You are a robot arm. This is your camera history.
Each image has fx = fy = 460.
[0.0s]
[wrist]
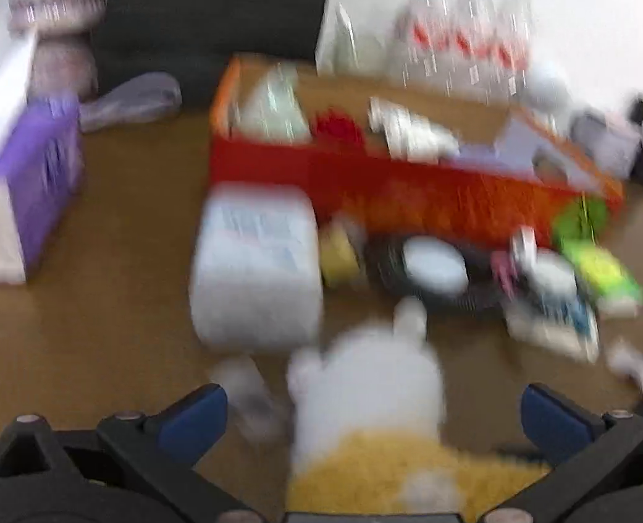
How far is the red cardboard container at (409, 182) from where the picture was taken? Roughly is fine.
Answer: The camera is 0.29 m from the red cardboard container at (409, 182).
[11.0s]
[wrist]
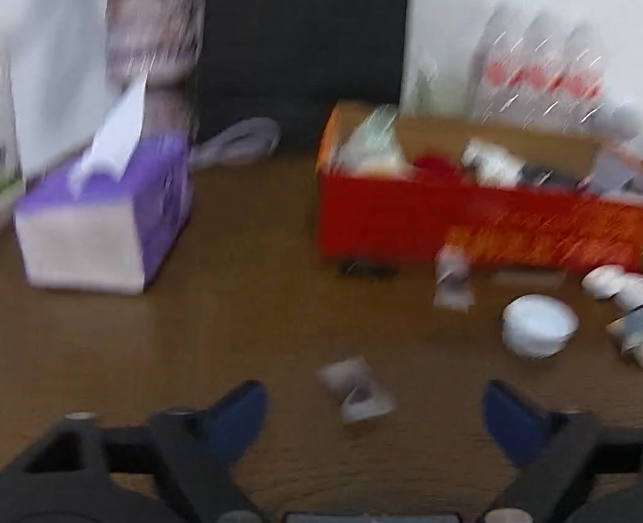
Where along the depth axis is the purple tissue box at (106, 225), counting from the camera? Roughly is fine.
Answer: The purple tissue box at (106, 225) sits about 0.26 m away.
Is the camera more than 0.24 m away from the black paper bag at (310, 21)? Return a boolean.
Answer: true
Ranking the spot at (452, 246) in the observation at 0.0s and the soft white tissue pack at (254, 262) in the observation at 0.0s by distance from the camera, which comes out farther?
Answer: Probably the spot at (452, 246) in the observation at 0.0s.
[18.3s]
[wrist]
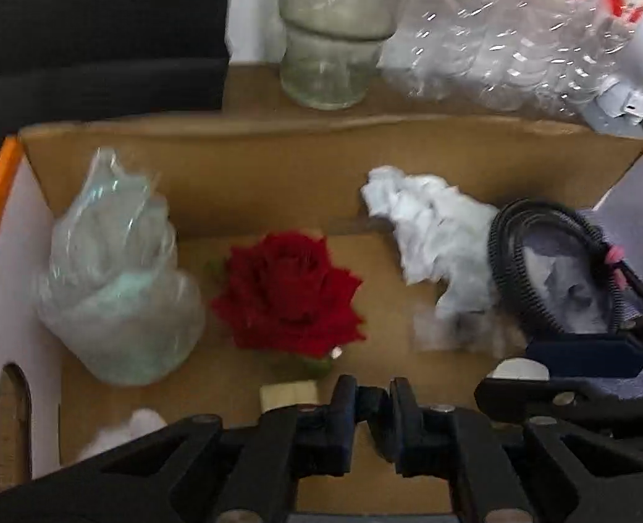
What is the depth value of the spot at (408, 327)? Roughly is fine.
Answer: The spot at (408, 327) sits about 0.20 m away.
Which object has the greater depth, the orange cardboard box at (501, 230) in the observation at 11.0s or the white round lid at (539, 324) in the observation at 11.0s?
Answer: It would be the orange cardboard box.
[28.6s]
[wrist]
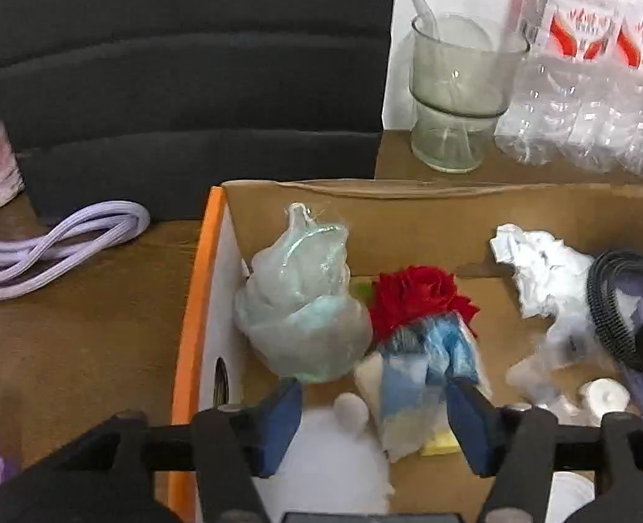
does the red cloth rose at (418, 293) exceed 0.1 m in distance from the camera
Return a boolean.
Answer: true
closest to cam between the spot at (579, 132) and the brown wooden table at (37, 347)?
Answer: The brown wooden table at (37, 347), I think.
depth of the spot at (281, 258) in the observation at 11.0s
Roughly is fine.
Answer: It's roughly 0.33 m from the lens.
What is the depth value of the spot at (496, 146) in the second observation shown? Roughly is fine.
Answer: Approximately 0.48 m.
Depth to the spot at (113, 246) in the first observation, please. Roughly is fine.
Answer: Maybe 0.27 m.
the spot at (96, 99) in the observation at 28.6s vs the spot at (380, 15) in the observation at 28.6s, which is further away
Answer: Looks like the spot at (96, 99) in the observation at 28.6s.
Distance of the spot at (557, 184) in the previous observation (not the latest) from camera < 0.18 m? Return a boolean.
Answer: false
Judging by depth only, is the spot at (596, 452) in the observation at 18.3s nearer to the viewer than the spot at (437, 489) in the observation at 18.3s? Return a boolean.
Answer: true
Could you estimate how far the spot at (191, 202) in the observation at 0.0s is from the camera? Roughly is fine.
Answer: Close to 0.33 m.
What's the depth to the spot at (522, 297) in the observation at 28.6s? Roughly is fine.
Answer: Its depth is about 0.24 m.
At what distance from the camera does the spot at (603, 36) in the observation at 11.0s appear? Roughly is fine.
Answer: Depth: 0.54 m.
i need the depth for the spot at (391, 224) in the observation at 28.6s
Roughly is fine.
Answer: Somewhere near 0.24 m.
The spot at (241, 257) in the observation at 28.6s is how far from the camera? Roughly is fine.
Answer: It's about 0.24 m away.
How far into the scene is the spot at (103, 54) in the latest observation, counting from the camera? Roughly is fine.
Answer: I'd estimate 0.22 m.
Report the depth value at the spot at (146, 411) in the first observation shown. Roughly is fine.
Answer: The depth is 0.18 m.
